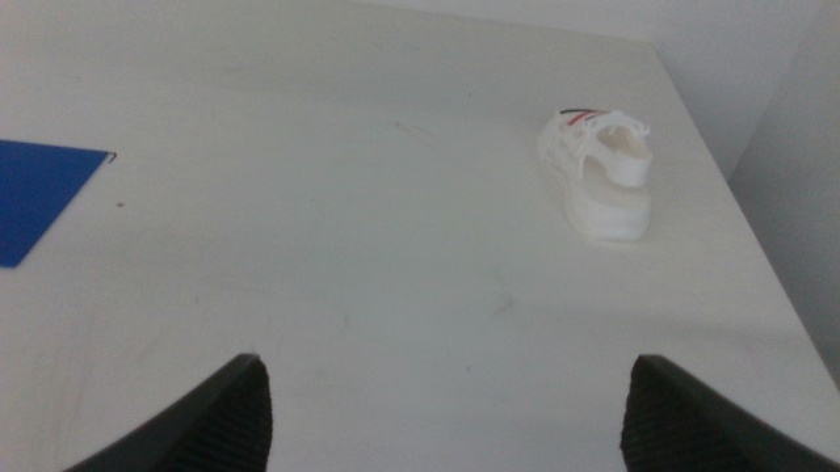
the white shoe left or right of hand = right
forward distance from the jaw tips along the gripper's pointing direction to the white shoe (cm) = 26.0
